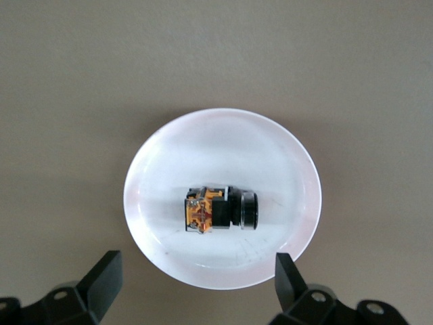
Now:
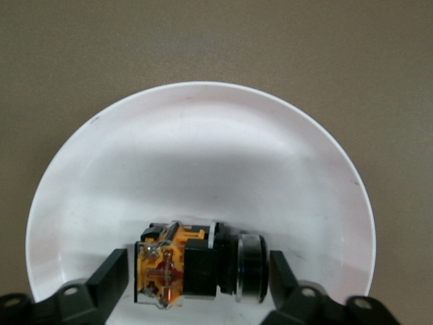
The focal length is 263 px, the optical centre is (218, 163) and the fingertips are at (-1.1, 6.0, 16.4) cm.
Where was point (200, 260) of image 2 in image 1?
[220, 207]
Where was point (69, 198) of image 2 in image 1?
[142, 176]
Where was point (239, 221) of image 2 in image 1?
[242, 184]
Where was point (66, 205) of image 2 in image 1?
[140, 180]
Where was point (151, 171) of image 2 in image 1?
[188, 158]
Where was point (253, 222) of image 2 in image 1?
[251, 185]
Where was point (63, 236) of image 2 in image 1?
[139, 198]
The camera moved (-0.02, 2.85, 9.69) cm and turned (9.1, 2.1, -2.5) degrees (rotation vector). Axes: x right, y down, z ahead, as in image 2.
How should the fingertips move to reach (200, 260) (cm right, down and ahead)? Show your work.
Match in image 1: (220, 207)
Lens distortion: small
With the camera's turn undone = (220, 207) rotated by (-9.1, -2.1, 2.5) degrees = (207, 251)
Parallax in y = 251 - 260 = -9 px, too small to triangulate
Depth by eye ≈ 12.8 cm
Right of the camera = (x - centre x) * depth / focal length = (200 - 218) * 12.8 / 263 = -0.9 cm
Down from the camera = (y - centre y) * depth / focal length = (260 - 163) * 12.8 / 263 = 4.7 cm
From the fingertips = (right, down, depth) - fingertips = (-0.9, 4.7, 12.8) - (-1.1, 6.0, 16.4) = (0.2, -1.3, -3.6) cm
Is that point where the fingertips would close? maybe
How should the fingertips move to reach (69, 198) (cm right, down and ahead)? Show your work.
Match in image 1: (142, 176)
Lens distortion: small
With the camera's turn undone = (142, 176) rotated by (-9.1, -2.1, 2.5) degrees = (128, 215)
Parallax in x = 128 - 69 = 59 px
Pixels from centre = 128 - 218 = -90 px
Depth = (focal length * move right - pixels from centre * move ahead) / parallax = (263 * (-0.02) - (-90) * 9.69) / 59 = (-5.26 - (-872.1)) / 59 = 866.84 / 59 = 14.7 cm
Right of the camera = (x - centre x) * depth / focal length = (69 - 218) * 14.7 / 263 = -8.3 cm
Down from the camera = (y - centre y) * depth / focal length = (198 - 163) * 14.7 / 263 = 2.0 cm
From the fingertips = (right, down, depth) - fingertips = (-8.3, 2.0, 14.7) - (-1.1, 6.0, 16.4) = (-7.2, -4.0, -1.7) cm
Is that point where the fingertips would close? no
